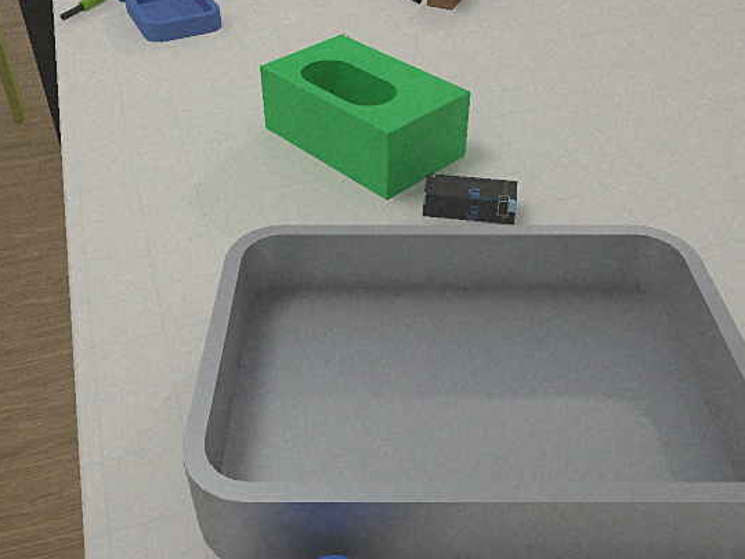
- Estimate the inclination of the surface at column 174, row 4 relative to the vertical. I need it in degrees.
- about 89 deg
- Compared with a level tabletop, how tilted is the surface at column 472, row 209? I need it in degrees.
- about 90 deg
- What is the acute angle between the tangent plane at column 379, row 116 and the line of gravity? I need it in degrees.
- about 90 deg
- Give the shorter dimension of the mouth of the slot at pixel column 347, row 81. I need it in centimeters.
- about 4.1 cm
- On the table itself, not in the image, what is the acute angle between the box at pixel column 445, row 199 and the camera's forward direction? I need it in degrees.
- about 81 deg
